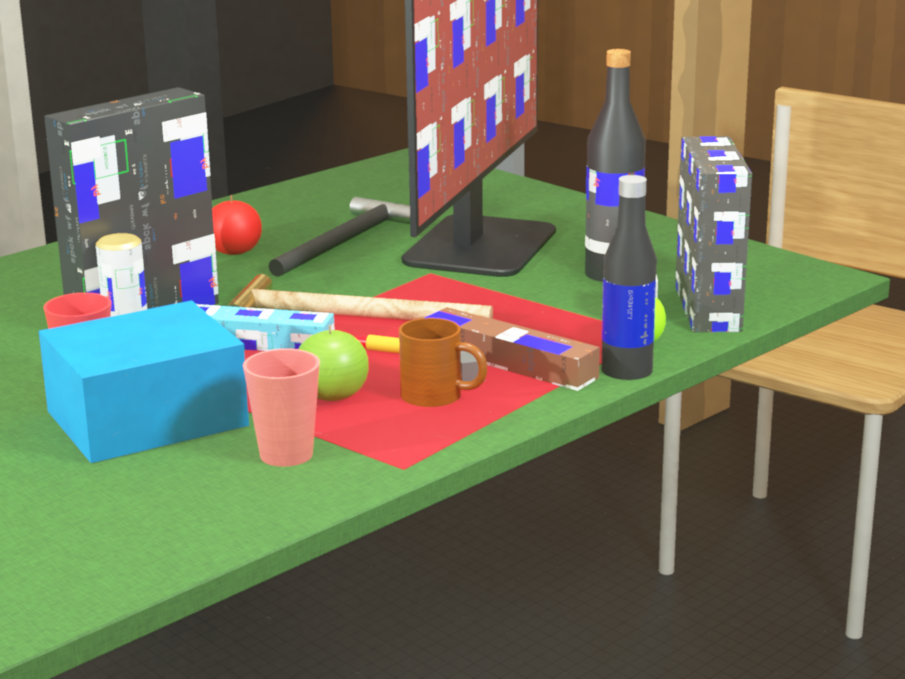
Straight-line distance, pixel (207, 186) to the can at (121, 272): 0.19 meters.
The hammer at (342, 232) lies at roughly 2.37 meters from the camera.
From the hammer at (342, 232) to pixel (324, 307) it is 0.28 meters.
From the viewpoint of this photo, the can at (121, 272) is 1.99 meters away.
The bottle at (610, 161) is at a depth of 2.16 meters.
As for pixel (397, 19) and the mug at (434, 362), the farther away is pixel (397, 19).
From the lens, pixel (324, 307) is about 2.11 meters away.
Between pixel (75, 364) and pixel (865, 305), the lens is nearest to pixel (75, 364).
